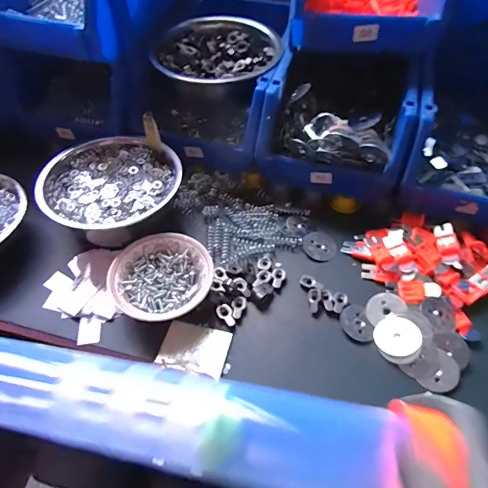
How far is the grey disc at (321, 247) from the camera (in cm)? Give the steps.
Edges: (302, 247), (337, 247)
True span: about 4.9 cm
Apparent span = 337 - 302 = 35 px
Focal length: about 380 px
Distance = focal length * true span / apparent span = 380 * 4.9 / 35 = 53.2 cm
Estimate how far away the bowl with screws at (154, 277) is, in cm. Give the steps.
Edges: (106, 277), (213, 277)
True span: about 13.2 cm
Apparent span = 213 - 106 = 107 px
Distance = focal length * true span / apparent span = 380 * 13.2 / 107 = 46.9 cm
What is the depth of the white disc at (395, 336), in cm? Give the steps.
Edges: (373, 336), (422, 336)
True span: about 5.7 cm
Apparent span = 422 - 373 = 49 px
Distance = focal length * true span / apparent span = 380 * 5.7 / 49 = 44.2 cm
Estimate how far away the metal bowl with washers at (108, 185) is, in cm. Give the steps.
Edges: (33, 188), (179, 188)
True span: about 20.6 cm
Apparent span = 179 - 33 = 146 px
Distance = focal length * true span / apparent span = 380 * 20.6 / 146 = 53.6 cm
